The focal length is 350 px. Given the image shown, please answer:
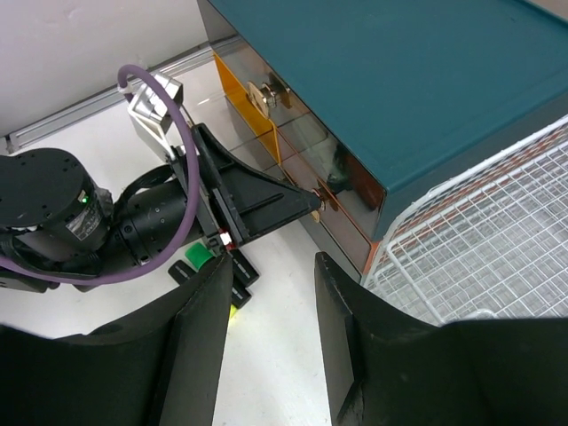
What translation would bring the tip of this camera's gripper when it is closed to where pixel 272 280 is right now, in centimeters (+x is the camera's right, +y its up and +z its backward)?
(-1.2, -6.2, -29.0)

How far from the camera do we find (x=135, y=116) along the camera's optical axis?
280 mm

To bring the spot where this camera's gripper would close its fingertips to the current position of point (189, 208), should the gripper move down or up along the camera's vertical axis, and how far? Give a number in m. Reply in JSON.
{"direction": "up", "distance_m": 0.025}

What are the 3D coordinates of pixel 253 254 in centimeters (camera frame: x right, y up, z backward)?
(-4.2, -5.0, -46.0)

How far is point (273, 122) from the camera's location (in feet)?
1.18

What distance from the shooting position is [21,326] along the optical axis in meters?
0.44

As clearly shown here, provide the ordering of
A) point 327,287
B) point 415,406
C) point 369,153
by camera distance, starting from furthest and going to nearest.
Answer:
point 369,153, point 327,287, point 415,406

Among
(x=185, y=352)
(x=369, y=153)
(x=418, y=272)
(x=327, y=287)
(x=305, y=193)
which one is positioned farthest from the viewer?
(x=418, y=272)

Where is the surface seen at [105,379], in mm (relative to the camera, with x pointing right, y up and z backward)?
(-26, -24, -50)

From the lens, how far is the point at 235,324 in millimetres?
416

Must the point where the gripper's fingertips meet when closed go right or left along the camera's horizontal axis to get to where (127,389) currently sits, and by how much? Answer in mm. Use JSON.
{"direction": "left", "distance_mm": 20}

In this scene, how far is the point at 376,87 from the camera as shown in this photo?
269 millimetres

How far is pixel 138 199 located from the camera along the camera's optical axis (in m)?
0.28

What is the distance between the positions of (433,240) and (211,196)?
291 mm

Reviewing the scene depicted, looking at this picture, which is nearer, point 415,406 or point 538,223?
point 415,406

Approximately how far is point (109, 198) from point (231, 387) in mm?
250

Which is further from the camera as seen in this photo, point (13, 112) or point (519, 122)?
point (13, 112)

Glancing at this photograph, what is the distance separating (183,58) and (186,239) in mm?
555

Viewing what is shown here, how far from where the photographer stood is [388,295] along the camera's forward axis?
0.41 metres

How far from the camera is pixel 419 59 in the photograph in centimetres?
28.2

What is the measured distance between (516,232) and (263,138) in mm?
339

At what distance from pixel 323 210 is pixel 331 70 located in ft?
0.44

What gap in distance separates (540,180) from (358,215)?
342 millimetres

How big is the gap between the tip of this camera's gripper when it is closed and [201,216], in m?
0.14

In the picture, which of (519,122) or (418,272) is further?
(418,272)

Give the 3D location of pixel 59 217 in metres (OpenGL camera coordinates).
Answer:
(-0.129, -0.001, -0.199)

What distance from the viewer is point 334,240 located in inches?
14.74
